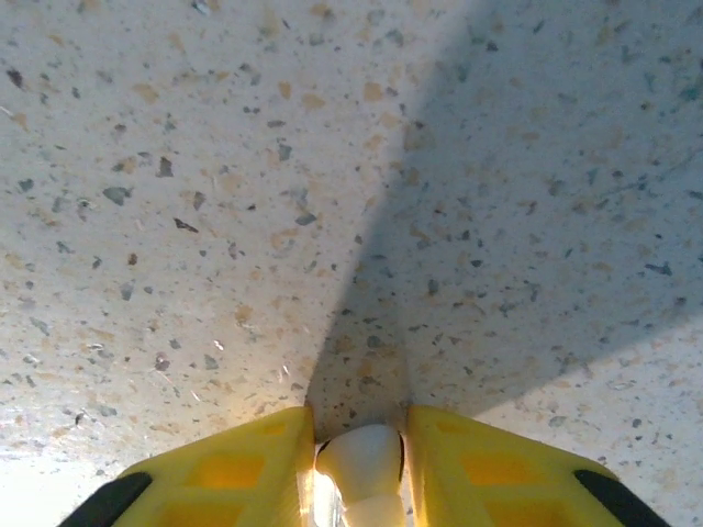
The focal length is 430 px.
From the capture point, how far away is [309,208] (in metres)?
0.07

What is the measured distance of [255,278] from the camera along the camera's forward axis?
7.8cm

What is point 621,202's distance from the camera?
7.3 centimetres

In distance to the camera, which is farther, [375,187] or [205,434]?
[205,434]

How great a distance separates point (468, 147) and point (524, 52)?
1.6cm

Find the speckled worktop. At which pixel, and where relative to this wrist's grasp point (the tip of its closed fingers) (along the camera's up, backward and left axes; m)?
(165, 165), offset (0.051, 0.023, 0.032)

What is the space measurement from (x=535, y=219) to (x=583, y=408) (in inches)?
1.82

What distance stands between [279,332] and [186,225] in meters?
0.03

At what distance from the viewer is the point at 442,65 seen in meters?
0.06

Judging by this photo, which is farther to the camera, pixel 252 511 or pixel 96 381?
pixel 96 381

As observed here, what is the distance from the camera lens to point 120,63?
6.3 cm

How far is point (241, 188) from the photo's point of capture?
2.81 inches

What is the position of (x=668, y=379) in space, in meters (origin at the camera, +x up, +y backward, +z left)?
(-0.023, -0.089, -0.066)

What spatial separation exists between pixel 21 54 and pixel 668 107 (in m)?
0.10

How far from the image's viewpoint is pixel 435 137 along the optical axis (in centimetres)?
6.8

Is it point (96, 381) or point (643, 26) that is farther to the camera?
point (96, 381)

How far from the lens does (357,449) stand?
0.09 meters

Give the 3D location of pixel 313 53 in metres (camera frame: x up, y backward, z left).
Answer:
(0.032, -0.063, 0.006)
